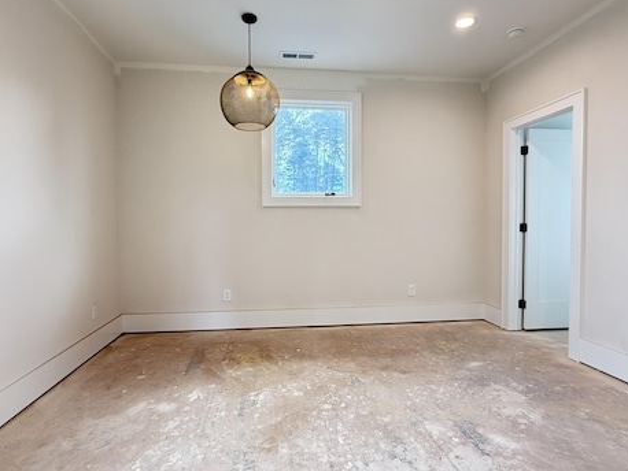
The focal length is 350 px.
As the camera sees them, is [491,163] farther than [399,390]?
Yes

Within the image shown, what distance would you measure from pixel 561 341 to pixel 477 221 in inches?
54.6

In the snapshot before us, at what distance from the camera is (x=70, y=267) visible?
2.56m

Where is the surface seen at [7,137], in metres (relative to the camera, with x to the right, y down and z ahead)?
(-1.72, -0.55, 1.92)

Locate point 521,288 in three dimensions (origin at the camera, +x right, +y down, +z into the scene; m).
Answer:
(2.06, 0.52, 3.52)

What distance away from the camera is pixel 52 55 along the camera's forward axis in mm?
2345

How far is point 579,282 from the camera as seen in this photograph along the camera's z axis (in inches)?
107

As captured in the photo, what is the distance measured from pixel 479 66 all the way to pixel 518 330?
2678mm

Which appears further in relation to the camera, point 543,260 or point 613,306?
point 543,260

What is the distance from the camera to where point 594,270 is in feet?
8.57

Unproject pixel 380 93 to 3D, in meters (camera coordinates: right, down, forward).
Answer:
(0.71, -1.52, 3.74)

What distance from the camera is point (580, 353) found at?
272 cm

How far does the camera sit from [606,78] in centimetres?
250

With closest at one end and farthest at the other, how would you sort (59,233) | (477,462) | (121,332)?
1. (477,462)
2. (59,233)
3. (121,332)

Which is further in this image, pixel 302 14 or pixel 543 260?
pixel 543 260

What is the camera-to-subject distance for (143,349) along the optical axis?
3.01 meters

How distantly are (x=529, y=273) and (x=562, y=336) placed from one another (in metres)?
0.63

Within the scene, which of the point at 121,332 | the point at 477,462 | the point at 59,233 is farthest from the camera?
the point at 121,332

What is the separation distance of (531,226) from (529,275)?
488mm

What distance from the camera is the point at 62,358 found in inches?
96.0

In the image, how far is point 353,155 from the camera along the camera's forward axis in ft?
12.1

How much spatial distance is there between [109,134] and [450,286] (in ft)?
12.5

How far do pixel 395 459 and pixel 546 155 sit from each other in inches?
126
